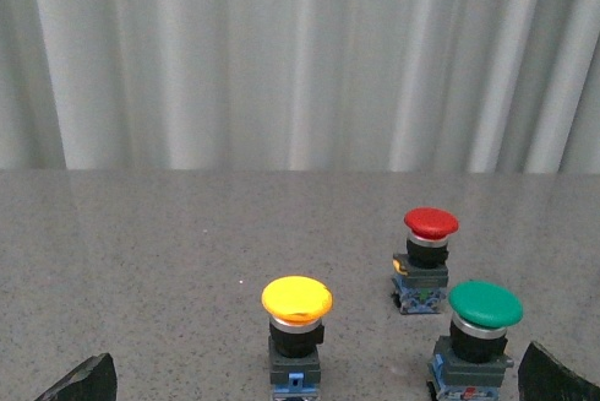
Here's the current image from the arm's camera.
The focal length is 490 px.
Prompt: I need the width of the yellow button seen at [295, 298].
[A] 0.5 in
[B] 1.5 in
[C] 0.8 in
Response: B

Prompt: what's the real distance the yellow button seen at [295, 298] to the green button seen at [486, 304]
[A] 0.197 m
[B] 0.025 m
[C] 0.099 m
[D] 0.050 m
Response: C

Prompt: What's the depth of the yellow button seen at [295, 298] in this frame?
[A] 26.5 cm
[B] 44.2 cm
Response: A

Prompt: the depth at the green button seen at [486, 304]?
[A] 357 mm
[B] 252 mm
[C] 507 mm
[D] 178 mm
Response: B

